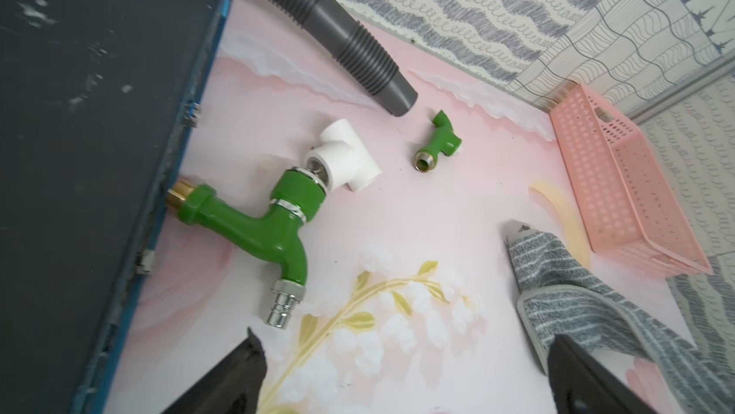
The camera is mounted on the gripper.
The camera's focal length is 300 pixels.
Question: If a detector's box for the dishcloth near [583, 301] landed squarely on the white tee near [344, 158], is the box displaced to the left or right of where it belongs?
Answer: Left

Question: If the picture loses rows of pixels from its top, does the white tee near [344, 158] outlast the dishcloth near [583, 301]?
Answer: No

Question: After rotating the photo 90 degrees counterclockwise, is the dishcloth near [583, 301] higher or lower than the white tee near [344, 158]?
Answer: Higher

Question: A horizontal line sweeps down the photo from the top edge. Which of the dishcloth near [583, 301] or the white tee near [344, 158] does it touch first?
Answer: The white tee

